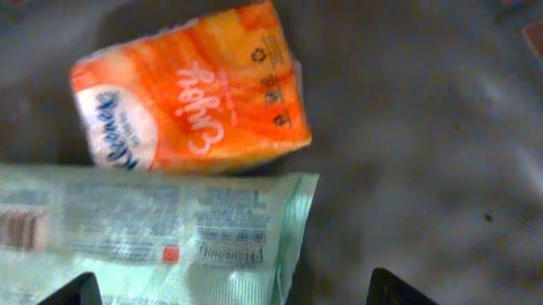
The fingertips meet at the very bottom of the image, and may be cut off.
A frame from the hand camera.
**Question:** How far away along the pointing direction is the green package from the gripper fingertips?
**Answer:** approximately 1.0 inches

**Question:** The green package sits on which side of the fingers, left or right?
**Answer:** left

